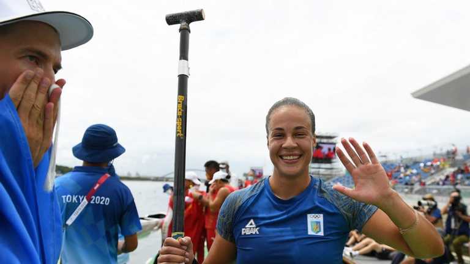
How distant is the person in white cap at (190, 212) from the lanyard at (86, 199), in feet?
6.5 ft
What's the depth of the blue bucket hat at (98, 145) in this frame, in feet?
9.3 ft
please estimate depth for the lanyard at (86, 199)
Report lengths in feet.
9.0 ft
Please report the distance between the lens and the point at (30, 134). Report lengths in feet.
5.1 ft
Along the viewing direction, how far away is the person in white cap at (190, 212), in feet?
15.1 ft
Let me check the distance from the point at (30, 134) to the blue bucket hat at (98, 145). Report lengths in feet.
4.3 ft
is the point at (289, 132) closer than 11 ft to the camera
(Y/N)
Y
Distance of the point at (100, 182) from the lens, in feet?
9.2 ft
